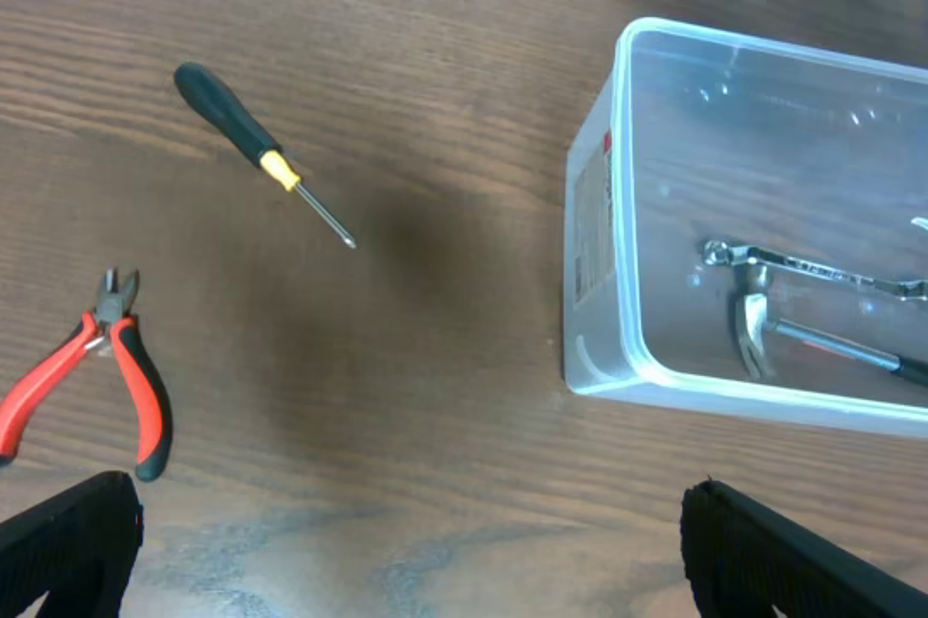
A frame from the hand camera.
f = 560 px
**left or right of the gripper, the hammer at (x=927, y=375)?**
That's right.

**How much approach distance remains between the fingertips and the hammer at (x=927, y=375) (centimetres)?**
Around 22.1 centimetres to go.

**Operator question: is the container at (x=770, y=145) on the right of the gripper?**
yes

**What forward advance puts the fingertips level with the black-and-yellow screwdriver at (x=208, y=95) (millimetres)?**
The black-and-yellow screwdriver at (x=208, y=95) is 282 millimetres ahead.

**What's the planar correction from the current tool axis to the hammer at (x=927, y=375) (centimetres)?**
It's 32.0 centimetres right and 11.6 centimetres down in the gripper's frame.

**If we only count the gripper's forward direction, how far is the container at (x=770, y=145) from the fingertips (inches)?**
Looks like 11.5 inches.

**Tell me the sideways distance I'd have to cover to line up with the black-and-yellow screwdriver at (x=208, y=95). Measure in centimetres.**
Probably 12.2 centimetres left.

